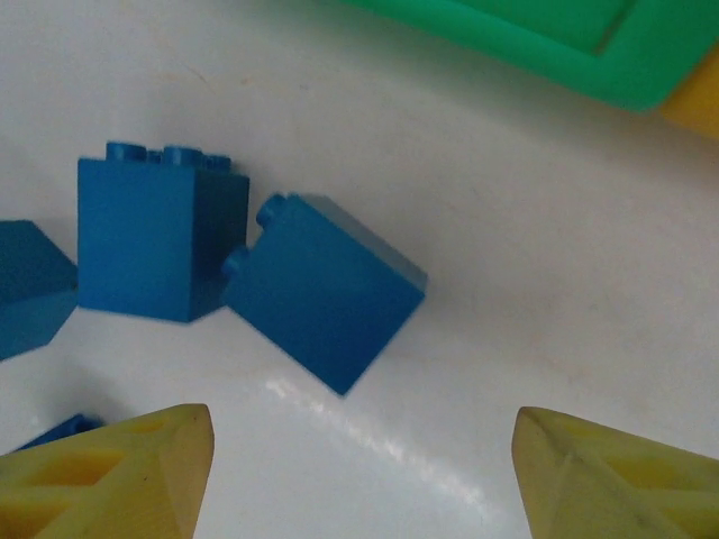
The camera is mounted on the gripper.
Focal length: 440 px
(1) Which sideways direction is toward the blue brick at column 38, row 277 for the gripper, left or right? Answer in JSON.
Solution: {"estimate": "left"}
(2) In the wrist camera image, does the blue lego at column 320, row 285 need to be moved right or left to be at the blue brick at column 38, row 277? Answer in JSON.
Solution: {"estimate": "left"}
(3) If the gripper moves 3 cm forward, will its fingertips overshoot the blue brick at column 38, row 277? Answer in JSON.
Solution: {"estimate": false}
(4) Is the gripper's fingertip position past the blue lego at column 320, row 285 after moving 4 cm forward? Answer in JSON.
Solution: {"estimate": true}
